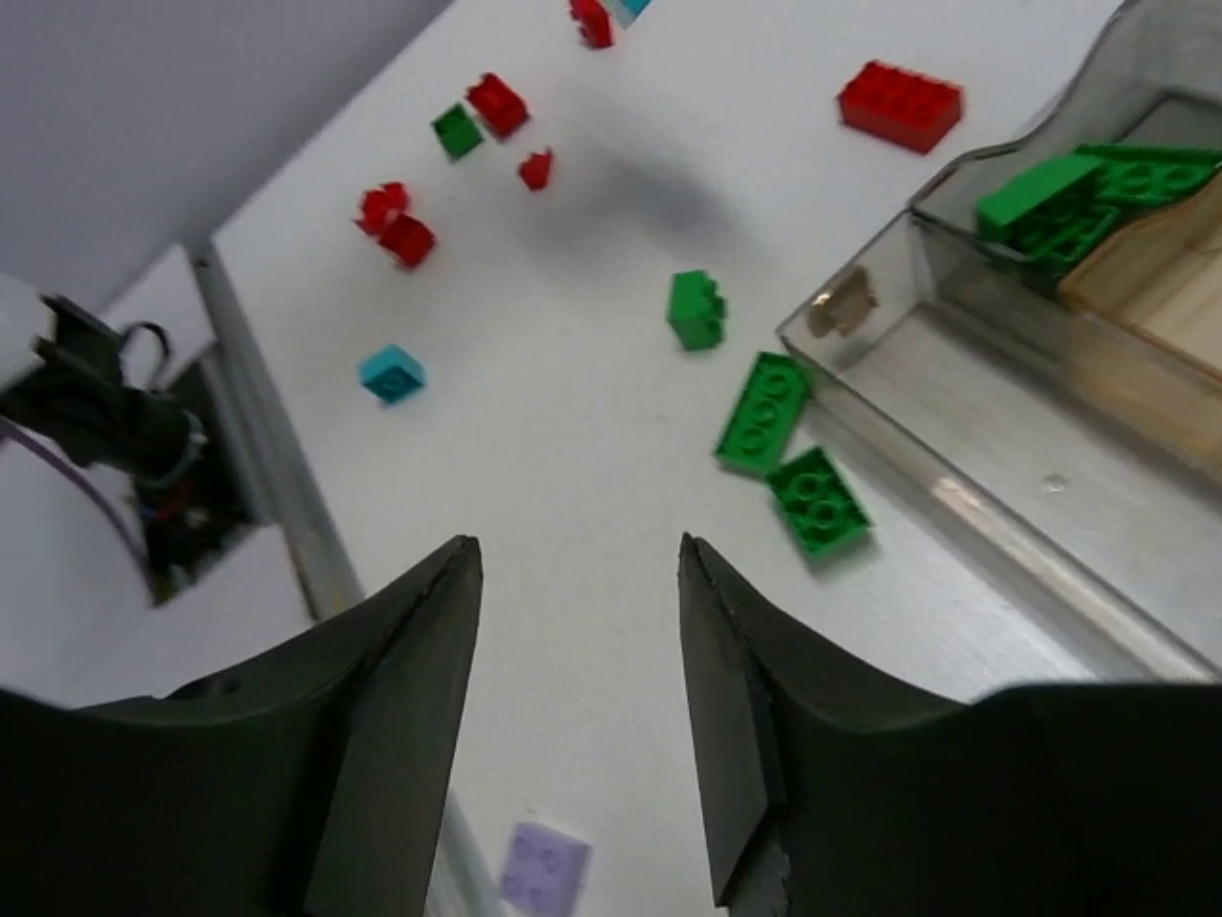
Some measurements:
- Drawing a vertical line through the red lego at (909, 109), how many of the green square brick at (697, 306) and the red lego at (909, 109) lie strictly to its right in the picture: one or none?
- none
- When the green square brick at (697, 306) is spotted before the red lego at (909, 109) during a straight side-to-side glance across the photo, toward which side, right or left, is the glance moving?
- right
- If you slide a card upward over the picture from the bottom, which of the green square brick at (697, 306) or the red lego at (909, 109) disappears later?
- the red lego
